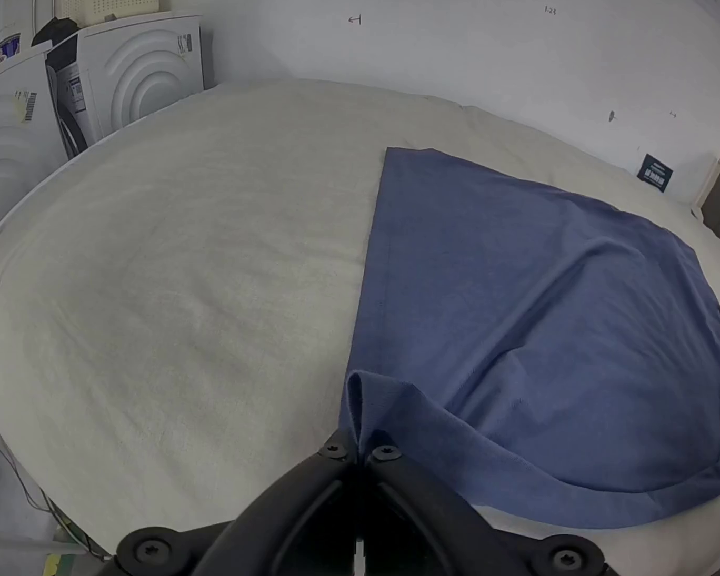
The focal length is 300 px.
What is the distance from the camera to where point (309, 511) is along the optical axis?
5.9 centimetres

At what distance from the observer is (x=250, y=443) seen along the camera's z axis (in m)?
0.146

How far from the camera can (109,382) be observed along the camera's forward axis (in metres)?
0.155

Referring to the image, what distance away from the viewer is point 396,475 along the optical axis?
0.073 metres

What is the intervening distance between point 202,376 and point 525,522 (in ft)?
0.722

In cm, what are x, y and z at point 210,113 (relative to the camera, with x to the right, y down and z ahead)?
(-33.8, -39.6, 55.2)

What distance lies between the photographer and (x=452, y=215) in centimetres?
31.3

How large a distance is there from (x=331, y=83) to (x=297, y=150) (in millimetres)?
668

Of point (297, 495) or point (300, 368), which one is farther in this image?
point (300, 368)

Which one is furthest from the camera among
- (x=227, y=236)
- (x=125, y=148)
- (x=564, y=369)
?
(x=125, y=148)

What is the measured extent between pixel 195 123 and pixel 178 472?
63.0cm

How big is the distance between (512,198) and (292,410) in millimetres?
371

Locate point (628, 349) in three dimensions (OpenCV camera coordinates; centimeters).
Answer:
(25.4, 5.6, 20.4)

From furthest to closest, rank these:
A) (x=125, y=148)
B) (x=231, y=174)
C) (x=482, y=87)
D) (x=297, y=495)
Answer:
1. (x=482, y=87)
2. (x=125, y=148)
3. (x=231, y=174)
4. (x=297, y=495)

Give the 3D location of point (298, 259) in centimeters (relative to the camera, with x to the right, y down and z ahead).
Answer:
(-5.2, -2.5, 24.9)

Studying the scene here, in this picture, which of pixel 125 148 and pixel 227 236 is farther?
pixel 125 148

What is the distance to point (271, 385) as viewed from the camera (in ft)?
0.566

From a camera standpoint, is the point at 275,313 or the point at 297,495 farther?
the point at 275,313

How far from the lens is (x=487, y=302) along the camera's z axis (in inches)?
9.00

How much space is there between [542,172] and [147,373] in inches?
25.12

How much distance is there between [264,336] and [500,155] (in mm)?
529

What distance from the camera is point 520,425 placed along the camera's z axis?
15.9 cm

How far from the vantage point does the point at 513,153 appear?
0.522m
